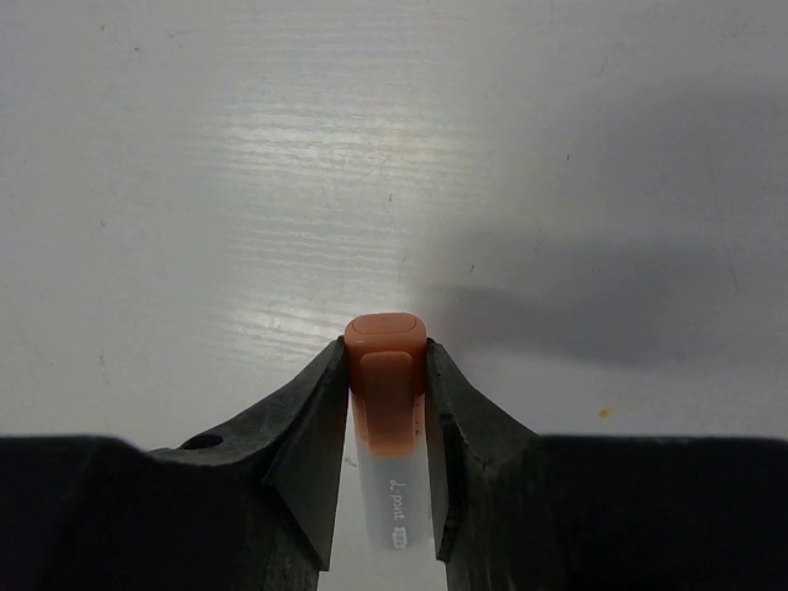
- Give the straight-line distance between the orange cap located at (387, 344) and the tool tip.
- about 16 mm
